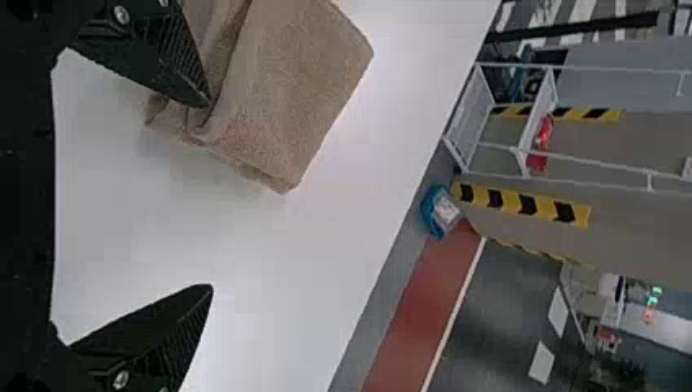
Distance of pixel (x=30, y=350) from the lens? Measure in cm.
10 centimeters.
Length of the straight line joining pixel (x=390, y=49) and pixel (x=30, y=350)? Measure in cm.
43 centimeters.
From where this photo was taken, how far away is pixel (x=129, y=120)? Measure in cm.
25 centimeters.
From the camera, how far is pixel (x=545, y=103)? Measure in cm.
198 centimeters.
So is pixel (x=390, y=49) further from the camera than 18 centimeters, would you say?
Yes.
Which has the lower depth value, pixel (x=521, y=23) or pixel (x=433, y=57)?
Pixel (x=433, y=57).
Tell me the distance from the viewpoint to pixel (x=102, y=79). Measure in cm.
24 centimeters.
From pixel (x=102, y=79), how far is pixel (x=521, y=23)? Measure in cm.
320 centimeters.
